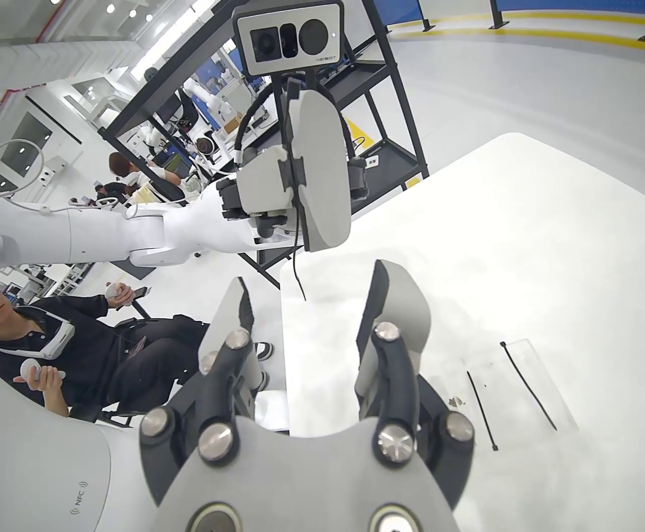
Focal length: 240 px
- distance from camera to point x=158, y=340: 91.6 cm
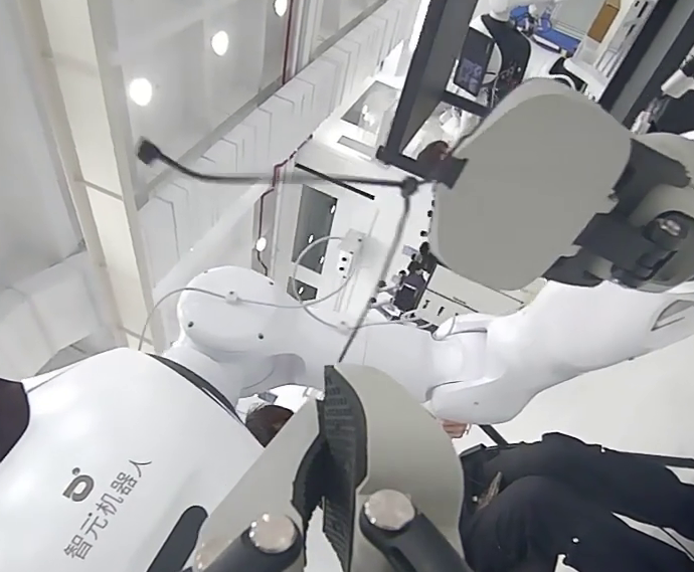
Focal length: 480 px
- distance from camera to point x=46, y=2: 229.6 cm
